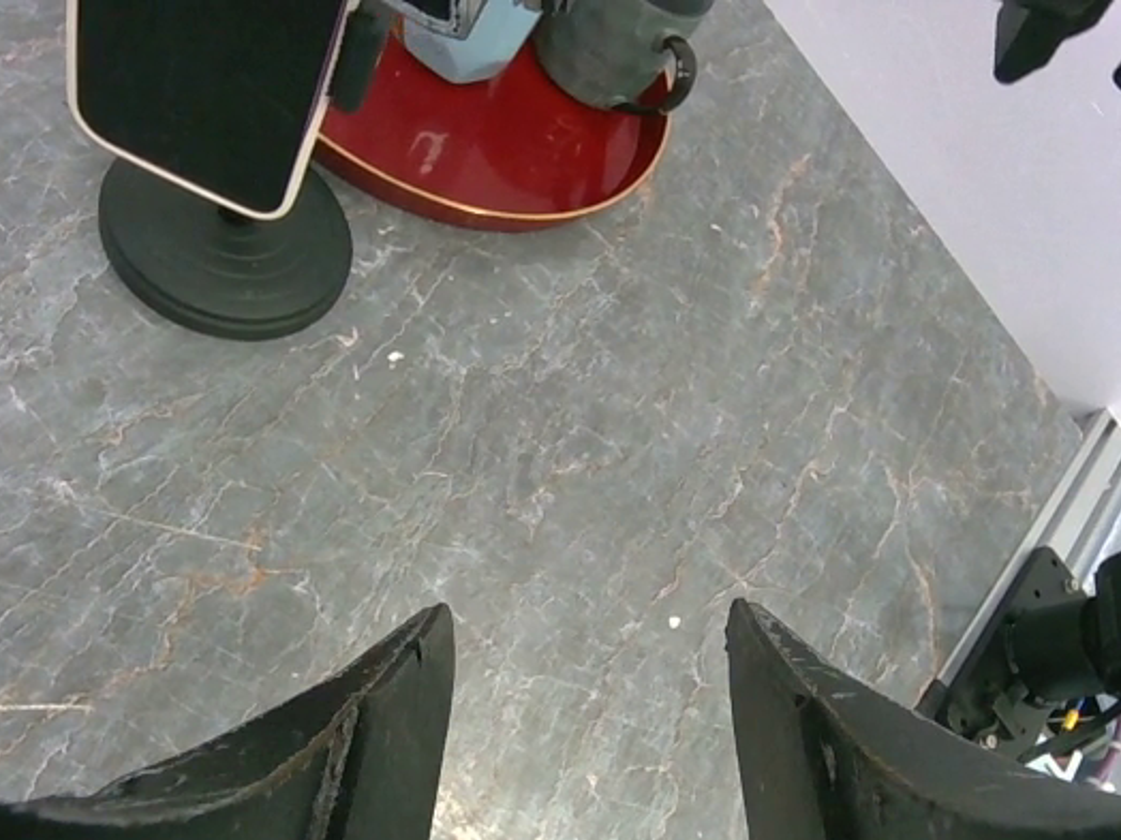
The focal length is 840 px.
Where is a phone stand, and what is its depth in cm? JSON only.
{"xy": [227, 276], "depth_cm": 38.3}
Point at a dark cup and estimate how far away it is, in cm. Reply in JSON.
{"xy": [608, 52], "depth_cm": 50.9}
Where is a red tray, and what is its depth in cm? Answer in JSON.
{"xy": [503, 154], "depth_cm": 50.3}
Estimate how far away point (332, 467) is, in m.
0.395
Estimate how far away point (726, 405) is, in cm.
53.1
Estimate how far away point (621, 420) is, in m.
0.487
